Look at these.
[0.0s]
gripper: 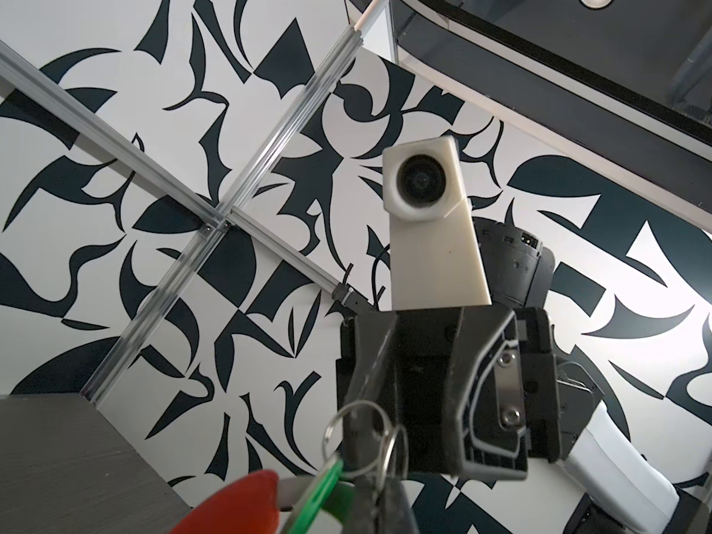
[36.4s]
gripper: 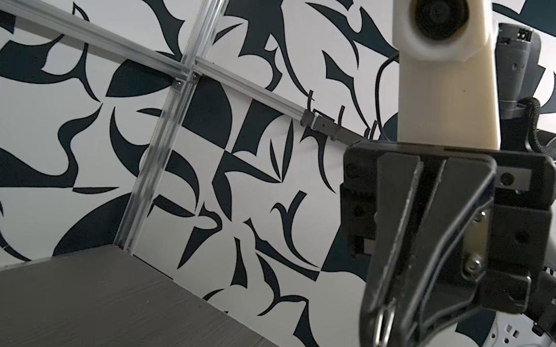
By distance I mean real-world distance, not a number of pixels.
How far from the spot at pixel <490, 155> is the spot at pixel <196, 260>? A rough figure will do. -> 855 millimeters
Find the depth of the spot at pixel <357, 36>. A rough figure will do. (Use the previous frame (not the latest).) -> 944 millimeters
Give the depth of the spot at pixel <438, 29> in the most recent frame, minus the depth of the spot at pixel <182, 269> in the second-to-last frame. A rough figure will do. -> -748 millimeters
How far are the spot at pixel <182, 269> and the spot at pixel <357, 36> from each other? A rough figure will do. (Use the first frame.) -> 642 millimeters
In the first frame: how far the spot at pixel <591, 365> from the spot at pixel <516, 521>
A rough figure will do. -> 287 millimeters
